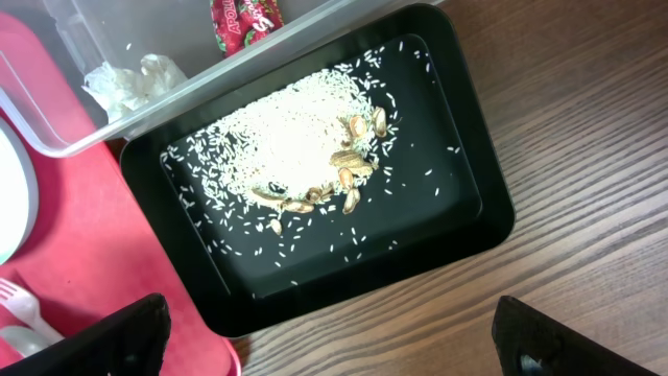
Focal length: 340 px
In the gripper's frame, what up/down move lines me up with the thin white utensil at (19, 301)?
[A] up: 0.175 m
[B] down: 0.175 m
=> B
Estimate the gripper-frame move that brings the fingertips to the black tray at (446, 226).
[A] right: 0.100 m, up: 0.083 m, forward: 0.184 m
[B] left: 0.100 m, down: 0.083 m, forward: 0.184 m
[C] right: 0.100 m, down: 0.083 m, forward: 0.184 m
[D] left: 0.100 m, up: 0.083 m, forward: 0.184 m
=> C
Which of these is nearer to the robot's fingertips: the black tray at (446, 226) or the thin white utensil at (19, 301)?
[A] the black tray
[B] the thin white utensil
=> A
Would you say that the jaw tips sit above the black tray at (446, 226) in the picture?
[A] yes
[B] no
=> B
